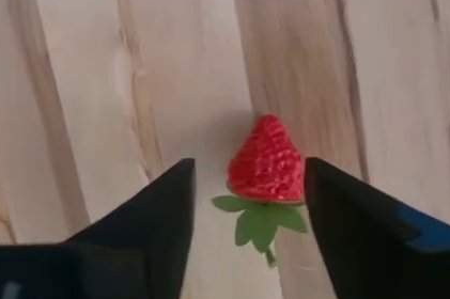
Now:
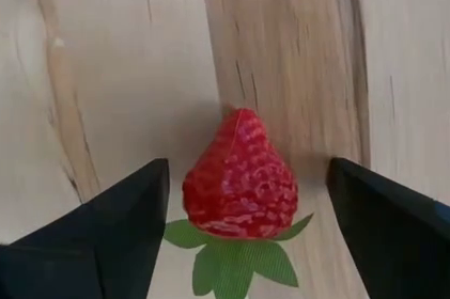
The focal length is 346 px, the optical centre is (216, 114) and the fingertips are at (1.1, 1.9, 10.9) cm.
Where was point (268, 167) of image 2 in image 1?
[287, 152]
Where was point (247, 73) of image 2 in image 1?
[271, 89]
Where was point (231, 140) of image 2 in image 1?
[261, 135]
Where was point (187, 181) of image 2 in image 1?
[232, 162]
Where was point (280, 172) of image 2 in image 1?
[296, 156]
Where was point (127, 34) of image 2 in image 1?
[188, 65]
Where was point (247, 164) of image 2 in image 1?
[272, 151]
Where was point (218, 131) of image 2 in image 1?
[252, 129]
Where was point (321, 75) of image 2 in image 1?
[325, 91]
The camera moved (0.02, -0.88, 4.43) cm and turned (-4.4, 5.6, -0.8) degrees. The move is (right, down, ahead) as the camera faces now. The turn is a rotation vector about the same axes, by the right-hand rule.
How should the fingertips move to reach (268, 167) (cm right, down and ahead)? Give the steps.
Same point in image 1: (287, 152)
Lens distortion: small
With the camera's turn undone = (287, 152) rotated by (4.4, -5.6, 0.8) degrees = (252, 126)
Parallax in y = 126 - 167 = -41 px
Pixels from centre = 126 - 114 = 12 px
Depth = (focal length * move down - pixels from centre * move ahead) / parallax = (346 * (-0.88) - 12 * 4.43) / (-41) = (-304.48 - 53.16) / (-41) = -357.64 / (-41) = 8.7 cm
Right of the camera = (x - centre x) * depth / focal length = (268 - 216) * 8.7 / 346 = 1.3 cm
Down from the camera = (y - centre y) * depth / focal length = (167 - 114) * 8.7 / 346 = 1.3 cm
Offset = (right, down, depth) - fingertips = (1.3, 1.3, 8.7) - (1.1, 1.9, 10.9) = (0.2, -0.6, -2.2) cm
Between the fingers? maybe
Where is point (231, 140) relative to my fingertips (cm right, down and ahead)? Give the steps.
Same point in image 1: (261, 135)
Lens distortion: small
With the camera's turn undone = (261, 135) rotated by (4.4, -5.6, 0.8) degrees = (227, 109)
Parallax in y = 109 - 140 = -31 px
Pixels from centre = 109 - 114 = -5 px
Depth = (focal length * move down - pixels from centre * move ahead) / parallax = (346 * (-0.88) - (-5) * 4.43) / (-31) = (-304.48 - (-22.15)) / (-31) = -282.33 / (-31) = 9.1 cm
Right of the camera = (x - centre x) * depth / focal length = (231 - 216) * 9.1 / 346 = 0.4 cm
Down from the camera = (y - centre y) * depth / focal length = (140 - 114) * 9.1 / 346 = 0.7 cm
Offset = (right, down, depth) - fingertips = (0.4, 0.7, 9.1) - (1.1, 1.9, 10.9) = (-0.7, -1.2, -1.8) cm
Between the fingers? maybe
